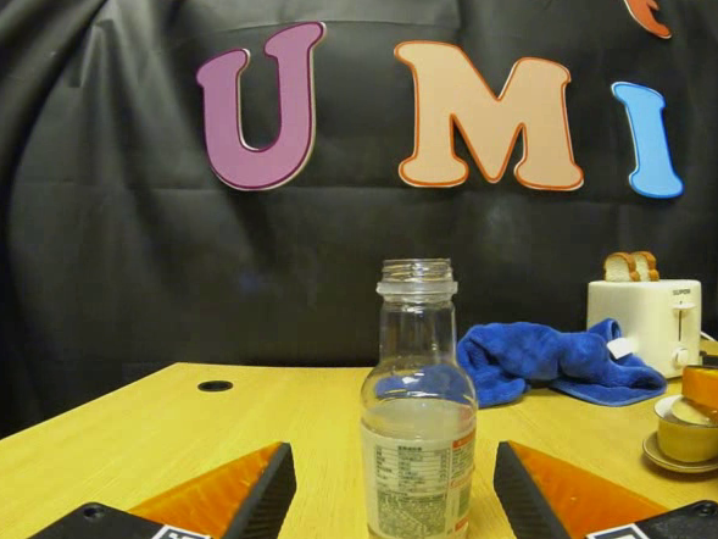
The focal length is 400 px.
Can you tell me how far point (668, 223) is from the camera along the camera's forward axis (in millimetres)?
630

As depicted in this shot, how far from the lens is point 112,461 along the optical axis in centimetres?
26.4

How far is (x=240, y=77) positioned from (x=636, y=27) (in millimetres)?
939

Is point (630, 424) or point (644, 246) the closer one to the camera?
point (630, 424)

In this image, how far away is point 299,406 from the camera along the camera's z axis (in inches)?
17.62

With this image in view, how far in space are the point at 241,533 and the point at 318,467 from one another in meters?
0.234

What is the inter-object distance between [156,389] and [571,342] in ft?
1.890

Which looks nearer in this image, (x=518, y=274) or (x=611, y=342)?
(x=611, y=342)

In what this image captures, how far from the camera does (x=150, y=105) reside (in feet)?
1.935

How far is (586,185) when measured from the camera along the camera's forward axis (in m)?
0.620

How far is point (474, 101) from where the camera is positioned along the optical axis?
588 millimetres

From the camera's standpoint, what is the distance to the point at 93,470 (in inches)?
9.40

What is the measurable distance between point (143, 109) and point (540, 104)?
2.383ft

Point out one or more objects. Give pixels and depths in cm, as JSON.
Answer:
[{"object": "teacup", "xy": [689, 433], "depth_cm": 18.4}, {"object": "wooden table", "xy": [127, 444], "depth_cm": 30.6}]

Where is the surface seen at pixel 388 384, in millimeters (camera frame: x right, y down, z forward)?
(13, 59, 168)

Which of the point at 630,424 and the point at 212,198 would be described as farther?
the point at 212,198

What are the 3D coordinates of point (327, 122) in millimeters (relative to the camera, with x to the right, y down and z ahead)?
(-56, -275, 602)

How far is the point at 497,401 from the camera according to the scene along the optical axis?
42.5 cm
